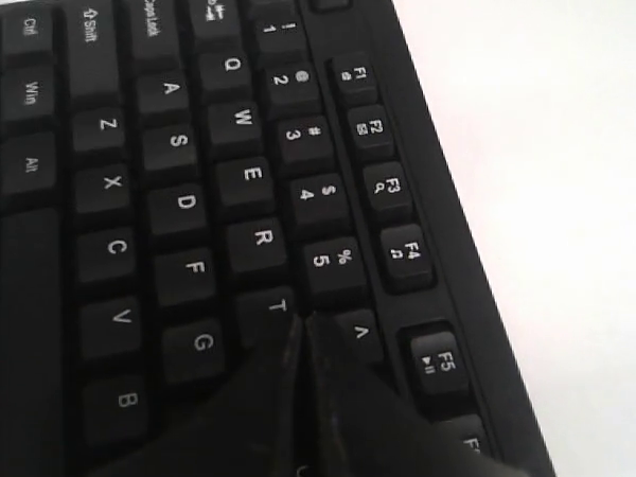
The gripper's vertical error to the keyboard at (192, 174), expressed in its own frame, is 3.8 cm up.
The image puts the keyboard at a depth of 14.5 cm.
Measured against the claw, the keyboard lies left.
